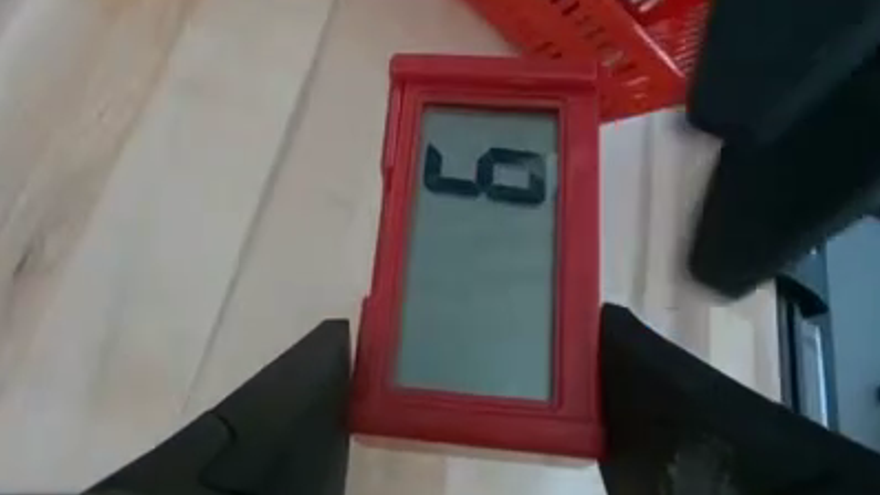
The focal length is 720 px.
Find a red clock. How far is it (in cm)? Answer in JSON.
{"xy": [474, 255], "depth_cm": 10.9}
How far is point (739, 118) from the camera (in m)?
0.094
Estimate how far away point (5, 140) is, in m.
0.196
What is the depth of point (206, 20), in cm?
24.3
